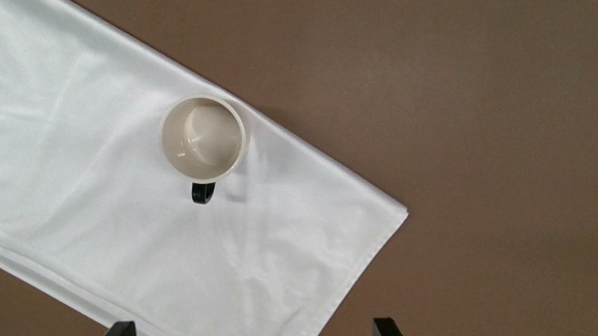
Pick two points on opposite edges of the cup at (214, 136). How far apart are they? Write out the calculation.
Physical size ~ 10.4 cm
Opposite edges: (171, 165), (241, 120)
Size in pixels = sqrt((241 - 171)**2 + (165 - 120)**2) = 83 px
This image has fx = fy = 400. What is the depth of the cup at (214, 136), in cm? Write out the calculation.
Distance = focal length * physical size / size in pixels = 400 * 10.4 / 83 = 50.1 cm
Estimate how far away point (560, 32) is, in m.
0.473
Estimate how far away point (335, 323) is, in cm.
54.3
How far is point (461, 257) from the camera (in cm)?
52.2
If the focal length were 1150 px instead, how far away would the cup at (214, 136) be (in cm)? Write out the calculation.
Distance = focal length * physical size / size in pixels = 1150 * 10.4 / 83 = 144.1 cm
